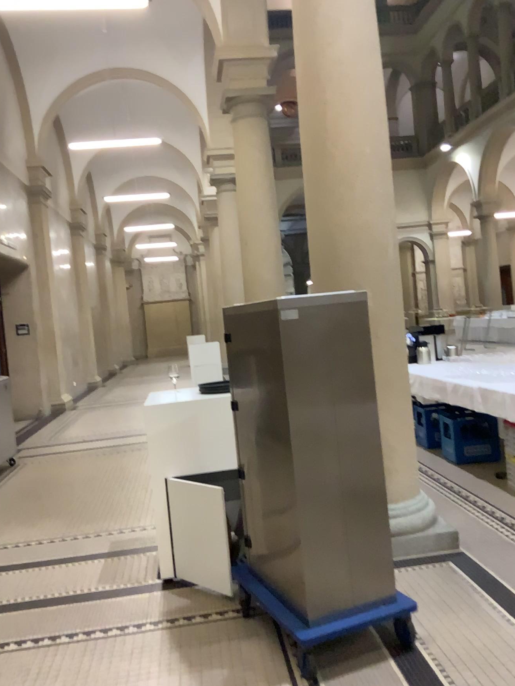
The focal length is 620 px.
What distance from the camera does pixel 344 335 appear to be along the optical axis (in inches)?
98.9

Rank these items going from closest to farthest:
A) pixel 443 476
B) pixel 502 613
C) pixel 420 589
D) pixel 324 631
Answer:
pixel 324 631
pixel 502 613
pixel 420 589
pixel 443 476

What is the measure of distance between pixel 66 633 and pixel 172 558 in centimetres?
70

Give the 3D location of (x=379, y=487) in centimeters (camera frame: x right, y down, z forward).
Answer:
(51, 61, 260)

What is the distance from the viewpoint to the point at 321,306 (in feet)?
8.15

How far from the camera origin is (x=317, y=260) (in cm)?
361

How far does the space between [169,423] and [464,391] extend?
2.56m

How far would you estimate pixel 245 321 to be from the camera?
271cm

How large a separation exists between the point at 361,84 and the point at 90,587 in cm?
324

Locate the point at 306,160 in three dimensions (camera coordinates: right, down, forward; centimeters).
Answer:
(29, -109, 368)

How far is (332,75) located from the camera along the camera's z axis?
3.53m

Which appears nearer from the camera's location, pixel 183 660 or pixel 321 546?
pixel 321 546

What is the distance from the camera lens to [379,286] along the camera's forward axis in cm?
360

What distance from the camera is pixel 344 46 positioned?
352cm

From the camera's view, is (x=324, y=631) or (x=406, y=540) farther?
(x=406, y=540)

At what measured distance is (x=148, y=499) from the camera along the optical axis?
495cm

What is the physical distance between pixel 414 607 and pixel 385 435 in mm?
978

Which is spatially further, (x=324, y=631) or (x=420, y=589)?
(x=420, y=589)

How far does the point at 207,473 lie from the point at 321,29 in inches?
102

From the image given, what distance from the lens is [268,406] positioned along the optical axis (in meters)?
2.58

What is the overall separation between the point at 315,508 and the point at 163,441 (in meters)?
1.22

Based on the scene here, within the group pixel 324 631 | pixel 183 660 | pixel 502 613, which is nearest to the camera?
pixel 324 631

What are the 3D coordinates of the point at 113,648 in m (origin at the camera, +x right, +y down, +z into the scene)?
(-0.65, 1.37, 2.78)
